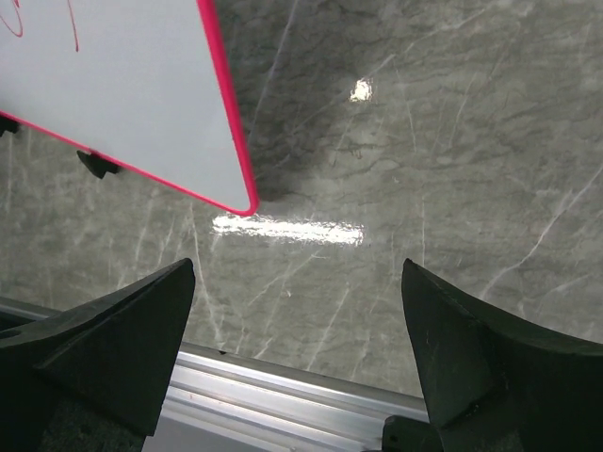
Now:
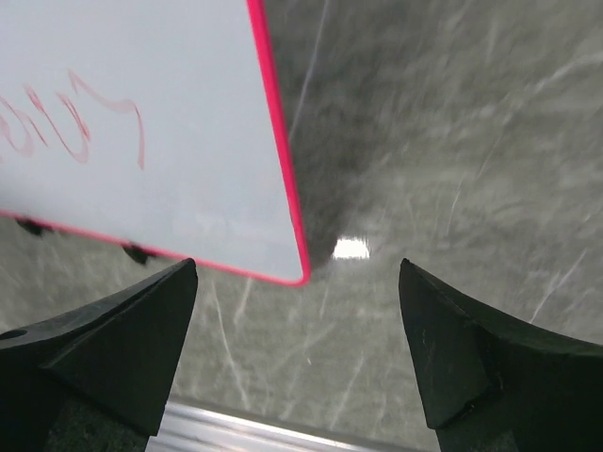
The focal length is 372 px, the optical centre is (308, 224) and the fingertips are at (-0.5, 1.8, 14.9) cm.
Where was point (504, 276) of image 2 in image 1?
[510, 195]
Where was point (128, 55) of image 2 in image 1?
out of view
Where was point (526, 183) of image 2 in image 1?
[543, 86]
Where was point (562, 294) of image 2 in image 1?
[573, 215]
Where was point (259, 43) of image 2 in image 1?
out of view
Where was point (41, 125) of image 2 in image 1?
out of view
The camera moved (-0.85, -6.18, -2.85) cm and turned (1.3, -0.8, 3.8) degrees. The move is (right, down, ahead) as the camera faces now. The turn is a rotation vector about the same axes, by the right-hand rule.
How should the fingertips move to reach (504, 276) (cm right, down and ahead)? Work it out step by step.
In image 1: (510, 195)
Lens distortion: small
Without the rotation = (510, 195) rotated by (-1.3, 0.8, -3.8) degrees = (514, 190)
Disparity in y = 190 - 276 = -86 px
Pixels from centre = 190 - 224 = -34 px
Depth = (focal length · move down - pixels from centre · move ahead) / disparity = (372 · (-6.18) - (-34) · (-2.85)) / (-86) = (-2298.96 - 96.9) / (-86) = -2395.86 / (-86) = 27.9 cm
Right of the camera = (x - centre x) · depth / focal length = (504 - 308) · 27.9 / 372 = 14.7 cm
Down from the camera = (y - centre y) · depth / focal length = (276 - 224) · 27.9 / 372 = 3.9 cm
From the fingertips = (right, down, depth) - fingertips = (14.7, 3.9, 27.9) - (-0.5, 1.8, 14.9) = (15.2, 2.1, 13.0) cm
Is that point where the fingertips would close? no
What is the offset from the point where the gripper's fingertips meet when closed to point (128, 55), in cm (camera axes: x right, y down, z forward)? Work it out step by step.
In image 1: out of view, so can't triangulate
Estimated depth ≈ 18.7 cm
Right of the camera ≈ -9.2 cm
Down from the camera ≈ -8.6 cm
From the fingertips = (right, down, depth) - fingertips = (-9.2, -8.6, 18.7) - (-0.5, 1.8, 14.9) = (-8.7, -10.4, 3.8) cm
Is that point where the fingertips would close? no
